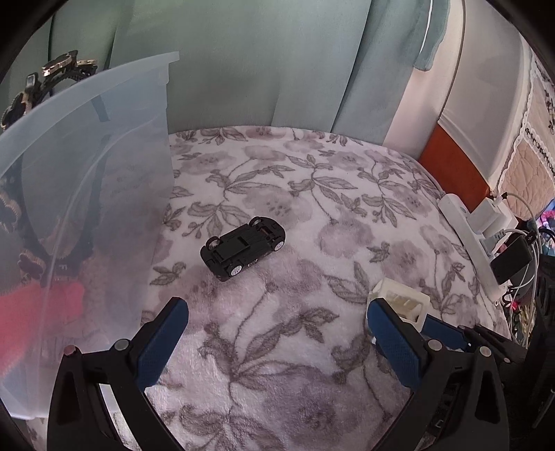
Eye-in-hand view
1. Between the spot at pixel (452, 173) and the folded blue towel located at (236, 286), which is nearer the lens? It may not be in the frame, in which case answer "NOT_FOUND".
NOT_FOUND
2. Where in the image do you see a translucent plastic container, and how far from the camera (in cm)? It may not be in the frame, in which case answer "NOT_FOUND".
(104, 146), 7.9 cm
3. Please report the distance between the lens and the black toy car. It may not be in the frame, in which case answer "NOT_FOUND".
16.5 cm
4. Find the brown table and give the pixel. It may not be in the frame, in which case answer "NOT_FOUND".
NOT_FOUND
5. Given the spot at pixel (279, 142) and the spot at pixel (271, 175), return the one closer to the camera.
the spot at pixel (271, 175)
